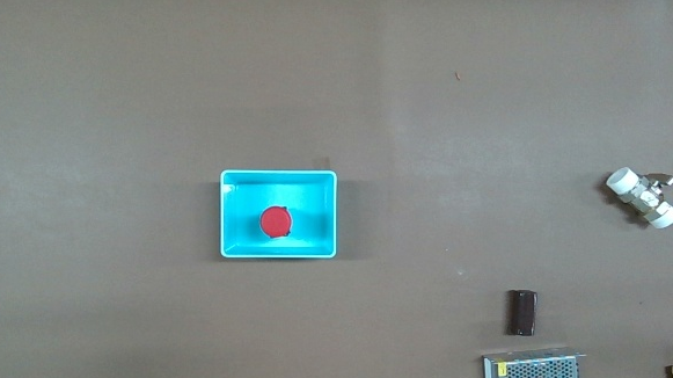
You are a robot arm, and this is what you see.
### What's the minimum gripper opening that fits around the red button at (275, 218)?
0.037 meters

